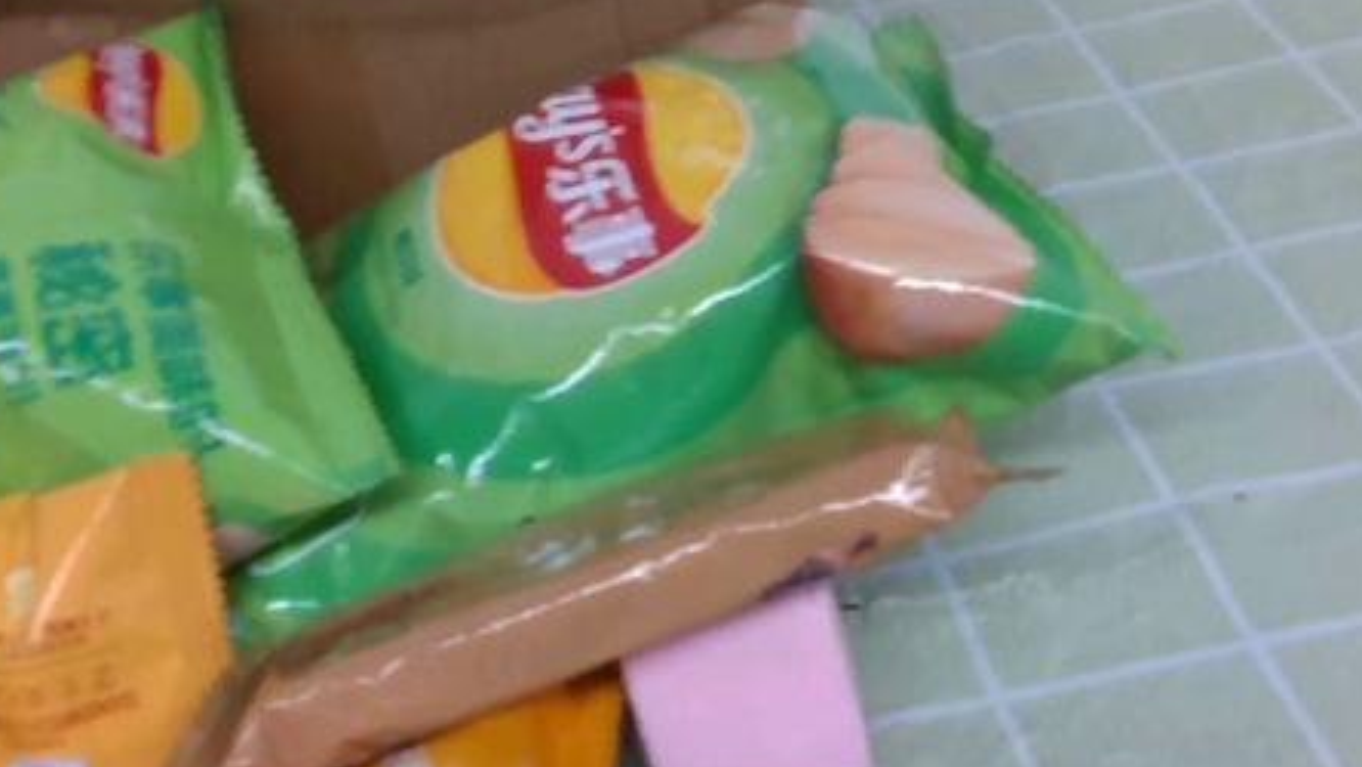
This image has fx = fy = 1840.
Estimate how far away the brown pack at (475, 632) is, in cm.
29.2
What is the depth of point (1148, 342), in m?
0.316
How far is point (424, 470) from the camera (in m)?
0.331
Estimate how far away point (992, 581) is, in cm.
35.9
